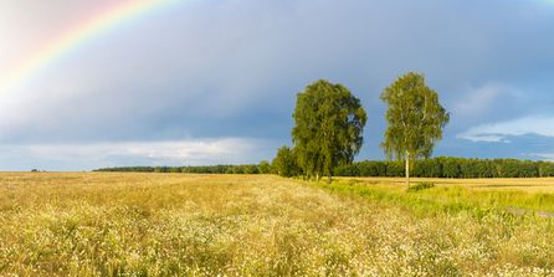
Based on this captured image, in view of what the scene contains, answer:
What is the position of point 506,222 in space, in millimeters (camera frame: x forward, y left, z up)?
(15710, -8748, -3249)

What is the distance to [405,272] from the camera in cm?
729

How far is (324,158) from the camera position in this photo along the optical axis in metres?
62.0

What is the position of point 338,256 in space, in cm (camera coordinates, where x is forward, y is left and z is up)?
(987, -143, -266)

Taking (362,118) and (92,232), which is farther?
(362,118)

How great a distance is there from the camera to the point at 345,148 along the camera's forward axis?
61.9m

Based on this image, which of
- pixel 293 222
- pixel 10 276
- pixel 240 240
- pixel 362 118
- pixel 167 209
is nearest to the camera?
pixel 10 276

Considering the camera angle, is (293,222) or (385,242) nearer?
(385,242)

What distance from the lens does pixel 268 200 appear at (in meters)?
24.3

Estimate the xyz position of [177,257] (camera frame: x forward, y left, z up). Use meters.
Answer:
(9.31, 1.92, -2.39)

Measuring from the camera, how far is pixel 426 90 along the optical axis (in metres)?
47.2

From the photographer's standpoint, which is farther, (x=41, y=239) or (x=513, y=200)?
(x=513, y=200)

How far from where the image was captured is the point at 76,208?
17.8 meters

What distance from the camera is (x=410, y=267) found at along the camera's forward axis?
313 inches

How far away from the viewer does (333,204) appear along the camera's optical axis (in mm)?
23973

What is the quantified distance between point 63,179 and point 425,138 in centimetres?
5711

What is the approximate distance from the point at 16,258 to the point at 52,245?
1.36 meters

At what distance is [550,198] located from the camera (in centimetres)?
3078

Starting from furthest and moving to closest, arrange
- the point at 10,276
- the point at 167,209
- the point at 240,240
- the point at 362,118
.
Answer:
the point at 362,118 > the point at 167,209 > the point at 240,240 > the point at 10,276

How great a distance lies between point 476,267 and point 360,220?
8021mm

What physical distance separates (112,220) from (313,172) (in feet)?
184

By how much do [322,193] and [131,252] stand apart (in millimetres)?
27079

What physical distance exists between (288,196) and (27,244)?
1912 cm
